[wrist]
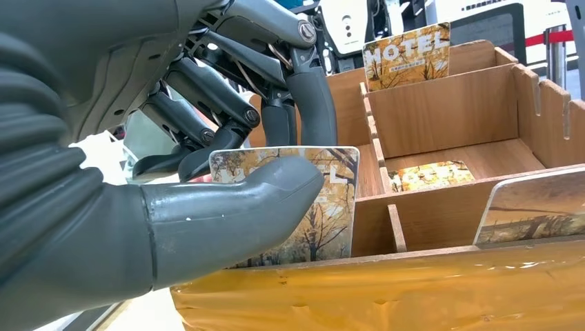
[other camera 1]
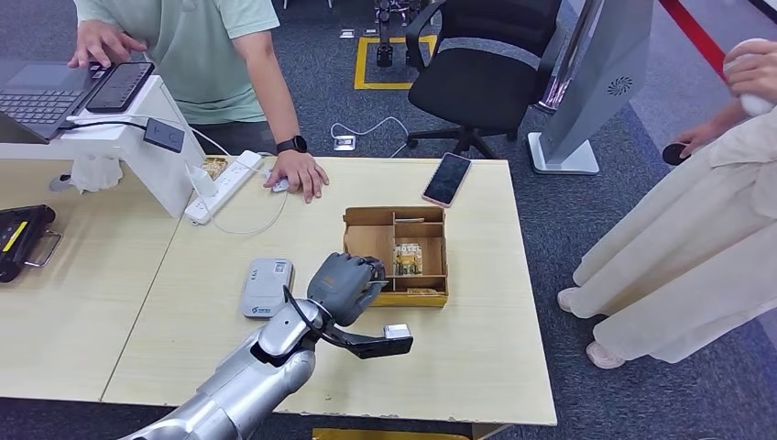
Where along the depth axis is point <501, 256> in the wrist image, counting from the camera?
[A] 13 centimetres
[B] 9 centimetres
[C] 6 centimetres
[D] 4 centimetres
[B] 9 centimetres
